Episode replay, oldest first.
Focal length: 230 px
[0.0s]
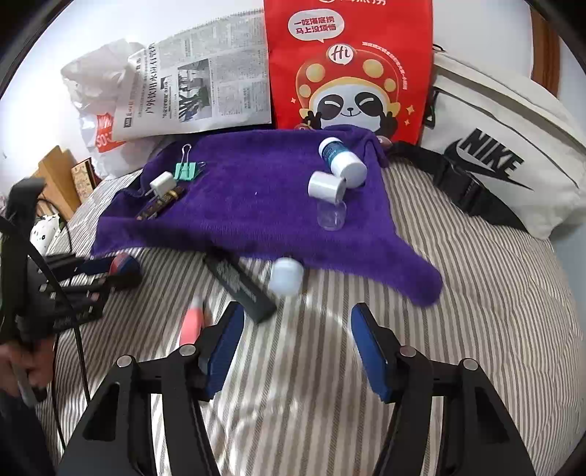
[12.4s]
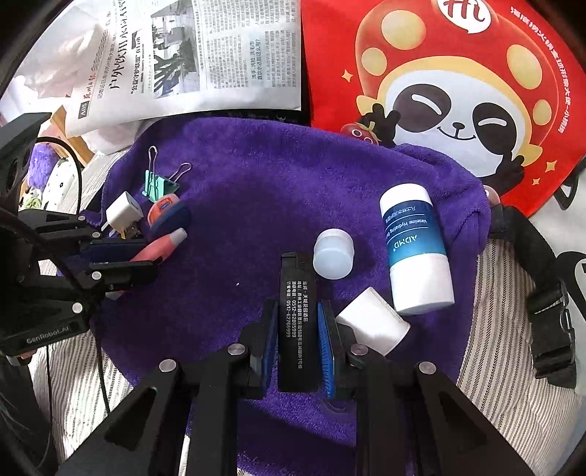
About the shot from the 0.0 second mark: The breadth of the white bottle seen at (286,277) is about 0.024 meters.
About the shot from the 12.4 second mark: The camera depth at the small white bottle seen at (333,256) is 0.120 meters.
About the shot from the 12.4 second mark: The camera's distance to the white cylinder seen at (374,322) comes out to 0.097 meters.
